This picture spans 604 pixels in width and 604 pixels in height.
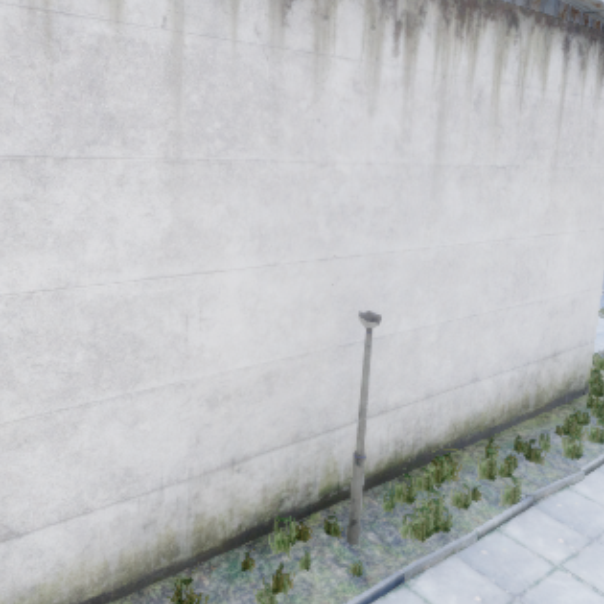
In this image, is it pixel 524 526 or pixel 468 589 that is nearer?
pixel 468 589

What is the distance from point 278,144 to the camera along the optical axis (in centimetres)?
761

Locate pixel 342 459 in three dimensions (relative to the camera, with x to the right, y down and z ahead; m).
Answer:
(0.64, 2.36, 9.85)

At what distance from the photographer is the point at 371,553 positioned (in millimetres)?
8965

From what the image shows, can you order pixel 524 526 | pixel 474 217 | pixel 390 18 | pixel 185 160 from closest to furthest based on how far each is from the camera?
pixel 185 160
pixel 390 18
pixel 524 526
pixel 474 217

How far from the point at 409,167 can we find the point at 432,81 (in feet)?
4.47

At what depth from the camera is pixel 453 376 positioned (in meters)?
11.2

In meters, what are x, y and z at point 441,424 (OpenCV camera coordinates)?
(2.53, 2.12, 11.30)

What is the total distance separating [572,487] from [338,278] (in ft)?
18.7

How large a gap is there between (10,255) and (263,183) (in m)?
3.04

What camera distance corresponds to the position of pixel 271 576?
8.44m

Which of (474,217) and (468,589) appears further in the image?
(474,217)

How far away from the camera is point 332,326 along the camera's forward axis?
9009 millimetres

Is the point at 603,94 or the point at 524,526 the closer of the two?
the point at 524,526

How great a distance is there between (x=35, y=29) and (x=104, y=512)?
210 inches

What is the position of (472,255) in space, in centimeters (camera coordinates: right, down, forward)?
(300, -86, 1067)

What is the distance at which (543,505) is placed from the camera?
1028 centimetres

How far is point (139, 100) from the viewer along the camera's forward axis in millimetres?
6383

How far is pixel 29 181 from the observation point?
5.96 meters

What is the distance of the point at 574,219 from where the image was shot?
12519 mm

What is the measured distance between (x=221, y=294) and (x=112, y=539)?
313 centimetres

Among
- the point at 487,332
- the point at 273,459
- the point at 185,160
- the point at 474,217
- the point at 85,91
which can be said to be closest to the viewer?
the point at 85,91

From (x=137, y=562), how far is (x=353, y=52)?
7.06 m
